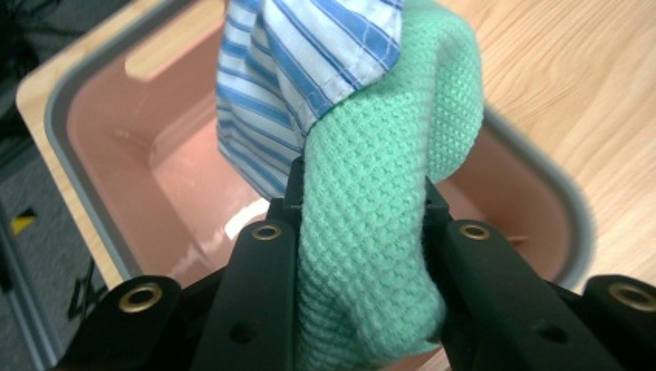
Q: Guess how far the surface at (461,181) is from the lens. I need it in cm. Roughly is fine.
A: Approx. 23 cm.
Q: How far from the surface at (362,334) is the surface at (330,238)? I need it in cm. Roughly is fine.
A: Approx. 2 cm.
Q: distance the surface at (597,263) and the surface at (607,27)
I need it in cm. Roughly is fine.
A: Approx. 19 cm.
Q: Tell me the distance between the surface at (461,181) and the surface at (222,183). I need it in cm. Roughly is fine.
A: Approx. 18 cm.
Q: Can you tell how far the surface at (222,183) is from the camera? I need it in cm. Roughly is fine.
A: Approx. 27 cm.
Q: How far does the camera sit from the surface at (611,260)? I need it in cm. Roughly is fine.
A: Approx. 22 cm.
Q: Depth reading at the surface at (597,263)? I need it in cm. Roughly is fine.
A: Approx. 22 cm.
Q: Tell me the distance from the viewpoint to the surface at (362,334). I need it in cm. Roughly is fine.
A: Approx. 7 cm.
